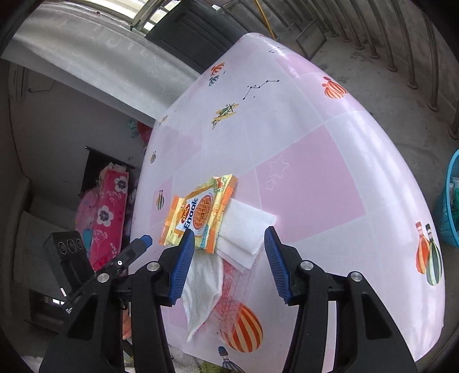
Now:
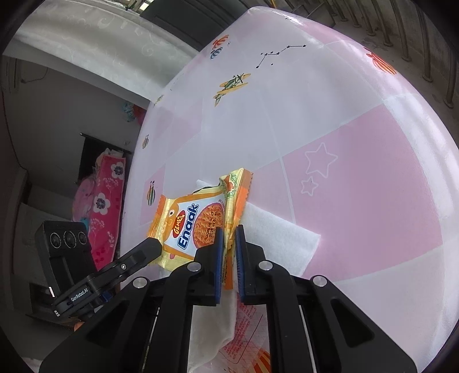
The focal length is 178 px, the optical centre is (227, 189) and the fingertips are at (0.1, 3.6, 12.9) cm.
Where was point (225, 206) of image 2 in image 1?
[213, 197]
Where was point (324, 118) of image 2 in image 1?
[283, 139]
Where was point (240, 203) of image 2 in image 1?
[226, 197]
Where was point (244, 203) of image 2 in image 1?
[229, 197]
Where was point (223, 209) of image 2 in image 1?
[212, 199]
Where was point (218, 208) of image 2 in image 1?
[208, 198]
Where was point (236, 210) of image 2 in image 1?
[222, 201]
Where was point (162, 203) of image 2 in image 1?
[176, 202]
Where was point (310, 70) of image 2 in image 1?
[279, 101]
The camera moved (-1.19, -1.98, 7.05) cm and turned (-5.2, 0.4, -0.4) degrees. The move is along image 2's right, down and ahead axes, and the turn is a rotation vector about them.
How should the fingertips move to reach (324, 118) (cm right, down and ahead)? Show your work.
Match in image 1: (283, 139)
Lens distortion: too large to triangulate
Depth ≈ 11.6 cm
Right of the camera ≈ 7.6 cm
Down from the camera ≈ -5.6 cm
From the fingertips = (right, down, depth) - fingertips = (7.6, -5.6, 11.6) - (0.1, 3.6, 12.9) = (7.5, -9.2, -1.3) cm
Is that point where the fingertips would close? no
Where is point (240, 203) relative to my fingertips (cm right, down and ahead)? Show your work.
Match in image 1: (226, 197)
Lens distortion: small
Corrected for the turn = (226, 197) rotated by (5.2, -0.4, 0.4) degrees = (225, 181)
Shift in y = 181 - 203 = -22 px
Pixels from centre = 181 - 189 = -8 px
Depth = (focal length · move down - pixels from centre · move ahead) / shift = (178 · (-1.98) - (-8) · 7.05) / (-22) = (-352.44 - (-56.4)) / (-22) = -296.04 / (-22) = 13.5 cm
Right of the camera = (x - centre x) · depth / focal length = (240 - 227) · 13.5 / 178 = 1.0 cm
Down from the camera = (y - centre y) · depth / focal length = (203 - 189) · 13.5 / 178 = 1.1 cm
From the fingertips = (right, down, depth) - fingertips = (1.0, 1.1, 13.5) - (0.1, 3.6, 12.9) = (0.9, -2.5, 0.6) cm
Is that point where the fingertips would close? no
